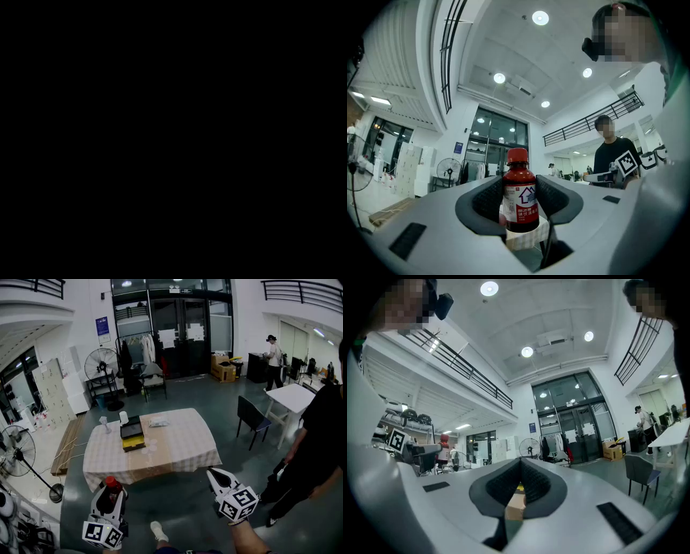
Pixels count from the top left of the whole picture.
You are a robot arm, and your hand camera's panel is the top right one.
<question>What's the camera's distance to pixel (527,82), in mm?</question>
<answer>About 3923 mm</answer>
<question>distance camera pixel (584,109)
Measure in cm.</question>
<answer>About 427.2 cm</answer>
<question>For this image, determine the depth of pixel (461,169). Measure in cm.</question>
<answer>About 270.3 cm</answer>
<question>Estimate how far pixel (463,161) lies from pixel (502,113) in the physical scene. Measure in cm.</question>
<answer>About 358.7 cm</answer>
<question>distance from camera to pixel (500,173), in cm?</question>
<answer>About 394.7 cm</answer>
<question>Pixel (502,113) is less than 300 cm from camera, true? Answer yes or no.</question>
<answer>No</answer>
